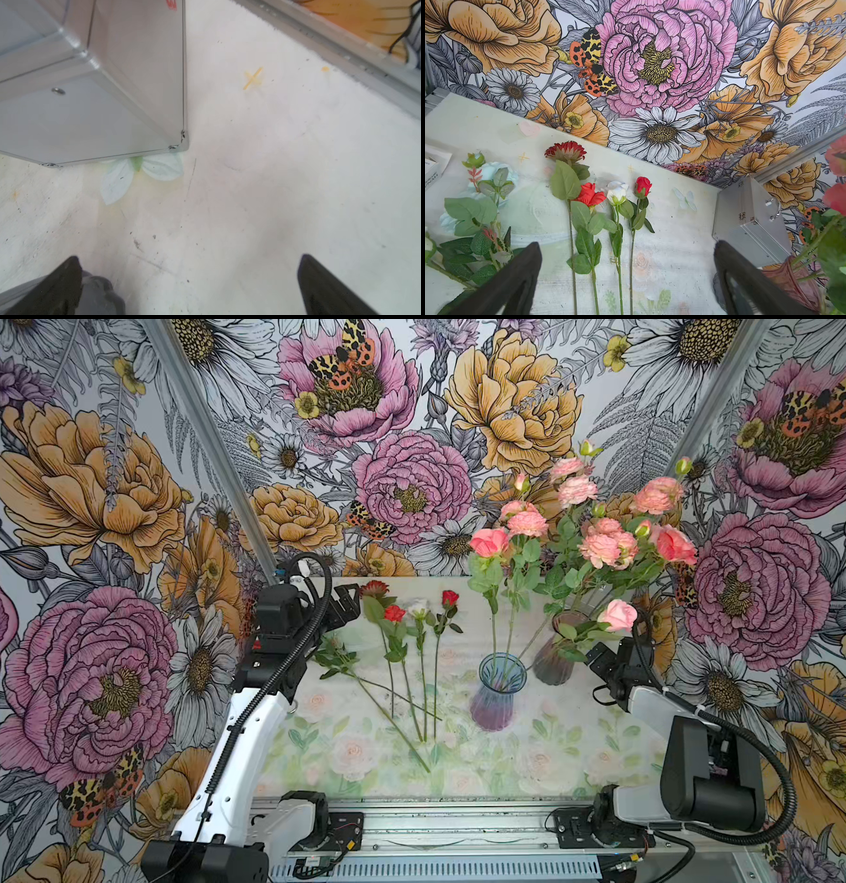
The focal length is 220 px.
Prompt: lateral/vertical alignment correction for the silver metal case at (52, 55)
a. right: 0.052 m, down: 0.078 m b. right: 0.052 m, up: 0.078 m c. left: 0.052 m, down: 0.078 m d. left: 0.052 m, up: 0.078 m
Response: d

Prompt: how far till the fingertips are even with the silver metal case at (52, 55)
a. 0.013 m b. 0.024 m
Response: b

